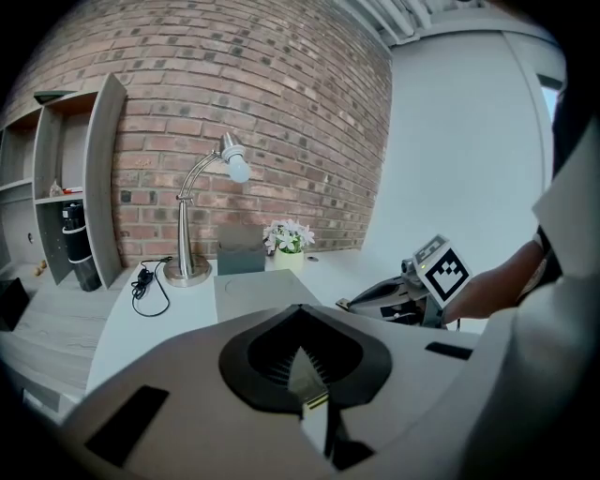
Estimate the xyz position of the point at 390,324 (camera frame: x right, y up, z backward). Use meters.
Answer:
(0.057, -0.054, -0.070)

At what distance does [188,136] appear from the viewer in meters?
0.327

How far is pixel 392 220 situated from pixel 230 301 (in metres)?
1.052

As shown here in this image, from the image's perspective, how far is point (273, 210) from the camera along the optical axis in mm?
584

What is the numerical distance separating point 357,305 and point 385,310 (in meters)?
0.052

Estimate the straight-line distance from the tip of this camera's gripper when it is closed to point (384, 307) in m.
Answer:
0.144

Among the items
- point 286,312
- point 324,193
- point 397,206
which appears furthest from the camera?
point 397,206

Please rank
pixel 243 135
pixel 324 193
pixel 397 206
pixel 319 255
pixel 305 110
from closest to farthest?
pixel 243 135 < pixel 305 110 < pixel 324 193 < pixel 319 255 < pixel 397 206

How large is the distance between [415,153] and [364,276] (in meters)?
0.898

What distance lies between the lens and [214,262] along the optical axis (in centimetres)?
48.6

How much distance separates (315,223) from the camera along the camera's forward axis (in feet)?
2.408

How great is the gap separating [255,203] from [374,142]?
0.877m

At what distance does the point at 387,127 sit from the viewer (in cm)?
79.5

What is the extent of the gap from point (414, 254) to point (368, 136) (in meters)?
0.884

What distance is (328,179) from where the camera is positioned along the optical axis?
67.9 cm

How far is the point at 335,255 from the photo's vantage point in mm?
822

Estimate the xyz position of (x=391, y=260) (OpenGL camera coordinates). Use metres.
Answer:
(0.668, -0.161, -0.899)

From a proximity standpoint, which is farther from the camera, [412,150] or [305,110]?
[412,150]

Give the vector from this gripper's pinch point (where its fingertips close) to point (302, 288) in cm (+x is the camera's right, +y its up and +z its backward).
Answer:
(0.4, -9.2, -28.0)

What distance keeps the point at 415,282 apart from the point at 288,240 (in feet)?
1.234

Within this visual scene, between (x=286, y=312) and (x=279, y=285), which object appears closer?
(x=286, y=312)

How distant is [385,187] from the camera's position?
2.973 feet

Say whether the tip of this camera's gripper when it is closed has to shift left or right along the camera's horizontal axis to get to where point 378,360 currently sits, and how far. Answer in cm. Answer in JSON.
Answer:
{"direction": "right", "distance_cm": 2.5}

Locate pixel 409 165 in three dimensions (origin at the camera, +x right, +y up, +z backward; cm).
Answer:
(75.8, 49.3, -75.7)

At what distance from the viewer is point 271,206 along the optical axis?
1.880ft

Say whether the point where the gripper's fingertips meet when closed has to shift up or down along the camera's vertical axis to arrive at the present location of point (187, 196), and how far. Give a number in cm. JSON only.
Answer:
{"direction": "up", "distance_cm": 17.0}
